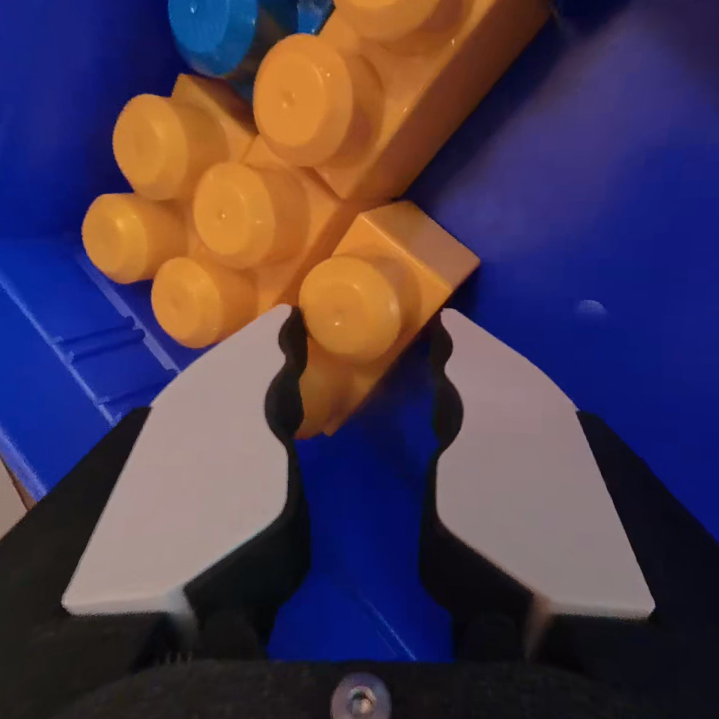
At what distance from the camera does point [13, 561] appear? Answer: Around 6.7 cm.
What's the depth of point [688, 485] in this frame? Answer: Around 15.0 cm.
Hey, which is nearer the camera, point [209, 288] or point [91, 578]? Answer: Point [91, 578].
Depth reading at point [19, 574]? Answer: Around 6.5 cm.
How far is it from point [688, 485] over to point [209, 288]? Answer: Around 15.1 cm.
